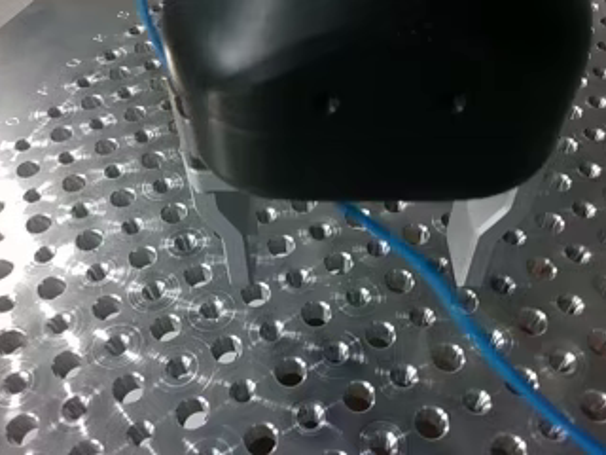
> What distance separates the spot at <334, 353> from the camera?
166 mm
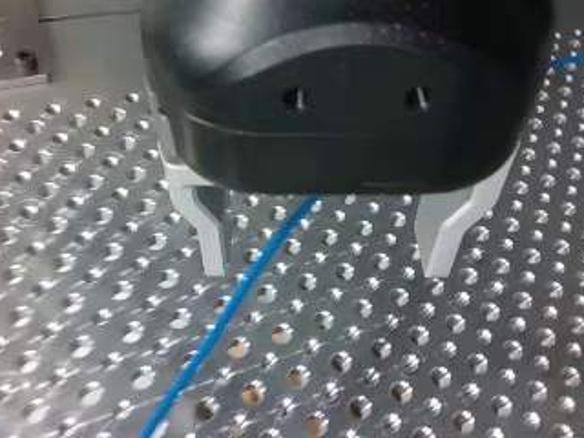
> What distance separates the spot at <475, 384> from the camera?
244 mm
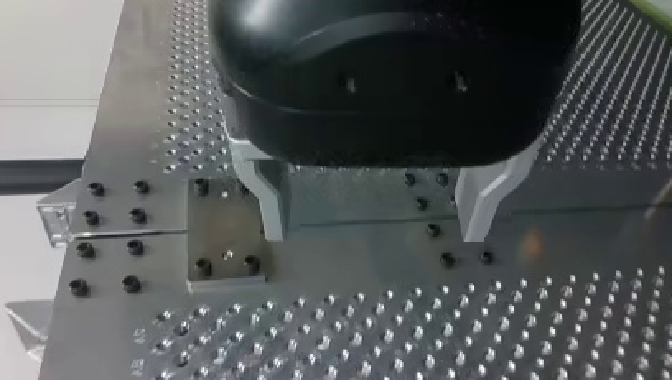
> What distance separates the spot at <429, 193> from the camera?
414 mm
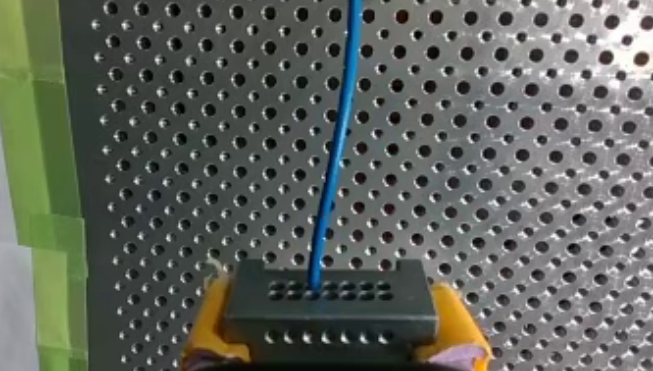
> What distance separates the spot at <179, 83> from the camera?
386 mm
